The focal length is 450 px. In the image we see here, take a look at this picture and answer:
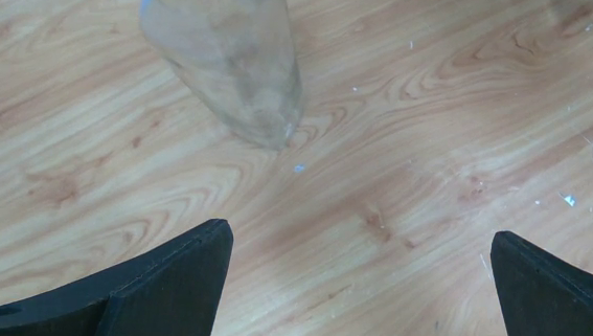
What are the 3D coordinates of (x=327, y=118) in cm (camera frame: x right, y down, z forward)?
(2.8, -4.2, 38.5)

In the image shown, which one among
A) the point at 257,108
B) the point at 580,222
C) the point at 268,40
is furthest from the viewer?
the point at 580,222

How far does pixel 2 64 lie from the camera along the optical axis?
1.362 feet

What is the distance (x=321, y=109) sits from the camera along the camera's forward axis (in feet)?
1.269

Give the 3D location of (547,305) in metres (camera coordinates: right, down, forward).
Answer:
(0.057, 0.031, 0.094)

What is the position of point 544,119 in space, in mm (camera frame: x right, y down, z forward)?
(216, -42, 368)

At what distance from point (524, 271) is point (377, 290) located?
0.862ft

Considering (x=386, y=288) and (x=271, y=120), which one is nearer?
(x=271, y=120)

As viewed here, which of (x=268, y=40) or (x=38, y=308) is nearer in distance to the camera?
(x=38, y=308)

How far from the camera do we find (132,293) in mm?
93

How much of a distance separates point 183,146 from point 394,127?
0.582 feet

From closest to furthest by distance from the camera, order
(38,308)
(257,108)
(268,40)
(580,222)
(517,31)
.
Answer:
(38,308) < (268,40) < (257,108) < (580,222) < (517,31)

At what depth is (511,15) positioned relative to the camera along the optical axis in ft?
1.261

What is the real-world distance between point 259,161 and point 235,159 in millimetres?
20

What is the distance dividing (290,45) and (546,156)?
0.252m

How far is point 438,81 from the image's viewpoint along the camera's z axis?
0.382 m

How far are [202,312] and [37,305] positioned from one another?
5.1 cm

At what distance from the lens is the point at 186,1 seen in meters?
0.182

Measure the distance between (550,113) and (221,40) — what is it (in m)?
0.305

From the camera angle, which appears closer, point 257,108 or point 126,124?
point 257,108

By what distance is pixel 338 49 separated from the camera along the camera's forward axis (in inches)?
15.48

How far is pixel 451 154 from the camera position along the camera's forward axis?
1.219 feet

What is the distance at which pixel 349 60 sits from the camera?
0.391m
